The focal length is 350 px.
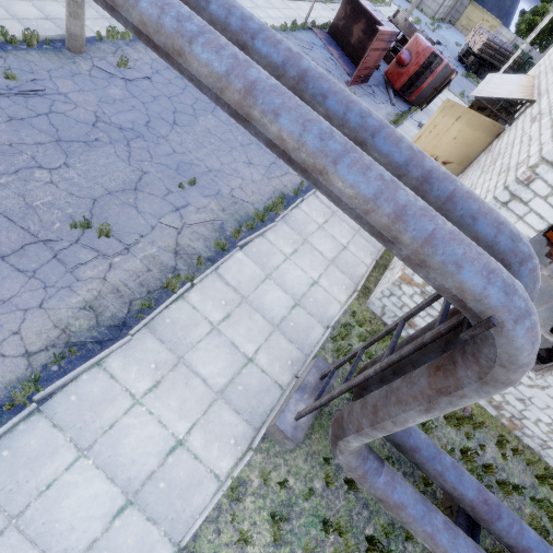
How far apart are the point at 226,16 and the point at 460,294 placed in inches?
162

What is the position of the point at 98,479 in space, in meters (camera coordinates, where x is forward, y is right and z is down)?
(5.69, -2.63, 3.00)

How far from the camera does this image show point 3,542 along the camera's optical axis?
5.01 metres

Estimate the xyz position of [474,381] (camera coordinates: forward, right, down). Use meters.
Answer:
(3.62, 2.08, 1.09)

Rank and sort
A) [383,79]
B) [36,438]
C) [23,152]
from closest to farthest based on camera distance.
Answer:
[36,438], [23,152], [383,79]

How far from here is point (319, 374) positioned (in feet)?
24.2

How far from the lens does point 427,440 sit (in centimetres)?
672

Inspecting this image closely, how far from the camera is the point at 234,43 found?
13.5ft

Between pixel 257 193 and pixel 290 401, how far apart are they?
6.21 m

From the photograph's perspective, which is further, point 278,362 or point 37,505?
point 278,362

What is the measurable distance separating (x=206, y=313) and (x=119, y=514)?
3570mm

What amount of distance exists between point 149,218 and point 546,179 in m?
8.36

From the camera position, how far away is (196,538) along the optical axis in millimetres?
5757

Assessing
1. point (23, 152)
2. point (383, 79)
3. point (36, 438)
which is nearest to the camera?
point (36, 438)

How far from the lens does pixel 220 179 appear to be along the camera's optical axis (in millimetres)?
10279

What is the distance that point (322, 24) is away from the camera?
21878 mm

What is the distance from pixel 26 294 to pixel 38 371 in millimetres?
1463

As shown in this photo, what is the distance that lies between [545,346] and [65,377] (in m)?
13.9

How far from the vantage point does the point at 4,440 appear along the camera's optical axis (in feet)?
18.1

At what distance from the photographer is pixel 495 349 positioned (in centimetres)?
327

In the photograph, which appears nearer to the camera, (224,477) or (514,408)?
(224,477)

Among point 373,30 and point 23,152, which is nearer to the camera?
point 23,152

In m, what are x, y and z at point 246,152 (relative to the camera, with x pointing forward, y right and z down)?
(11.50, -0.98, -4.18)
